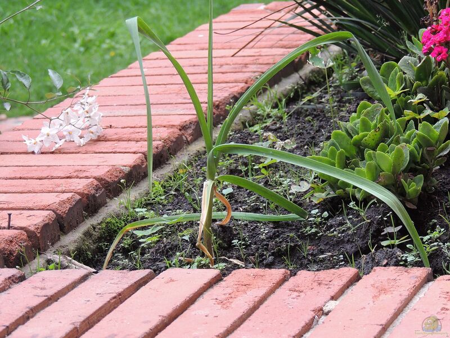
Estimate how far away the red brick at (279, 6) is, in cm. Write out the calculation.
Opposite edges: (265, 8), (294, 2)
Physical size ~ 20.6 cm
Size in the image = sqrt((294 - 265)**2 + (8 - 2)**2) = 30 px
Focal length ~ 680 px
Distance from the camera = focal length * physical size / size in the image = 680 * 20.6 / 30 = 466.9 cm
